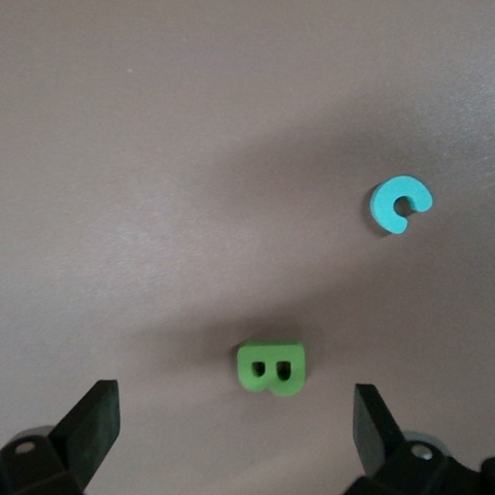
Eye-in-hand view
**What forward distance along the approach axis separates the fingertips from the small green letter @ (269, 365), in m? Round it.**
That'd be 0.02 meters.

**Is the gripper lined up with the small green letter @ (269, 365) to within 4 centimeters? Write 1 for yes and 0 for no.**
1

